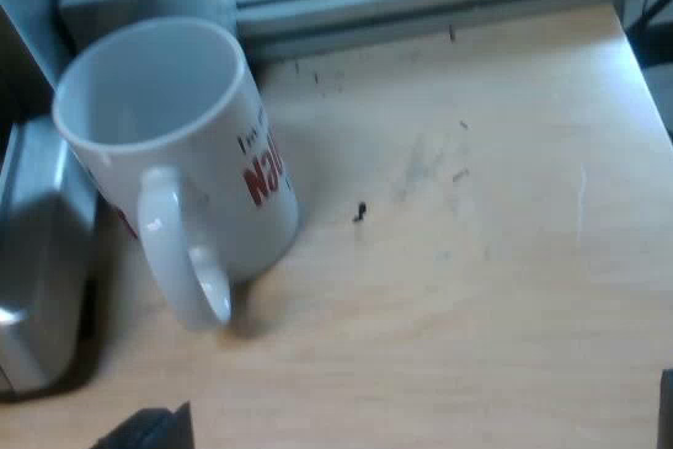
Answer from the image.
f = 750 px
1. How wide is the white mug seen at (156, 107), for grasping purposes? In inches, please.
3.0 in
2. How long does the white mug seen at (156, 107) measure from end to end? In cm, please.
12.4 cm
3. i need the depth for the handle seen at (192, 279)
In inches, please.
11.7 in
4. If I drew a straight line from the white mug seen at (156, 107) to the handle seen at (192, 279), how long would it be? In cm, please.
11.0 cm
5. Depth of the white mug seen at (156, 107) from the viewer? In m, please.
0.362 m
